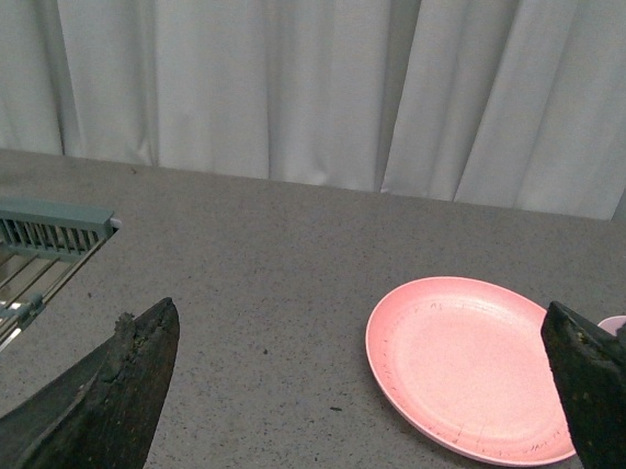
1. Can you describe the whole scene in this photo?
Two dark gripper fingers reach in from the lower corners over a dark grey, speckled surface. A round pink plate lies on the right with part of another pinkish item at the edge, and a grey-green slatted rack is partly visible on the left. A pale grey curtain hangs across the background.
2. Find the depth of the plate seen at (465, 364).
44.8 centimeters
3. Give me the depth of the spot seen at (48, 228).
66.6 centimeters
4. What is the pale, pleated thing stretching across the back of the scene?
It is a light grey curtain.
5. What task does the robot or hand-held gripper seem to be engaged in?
It seems to be a tabletop handling task, perhaps moving dishware to or from a rack, though nothing is being held yet.
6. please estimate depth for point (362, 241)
64.3 centimeters
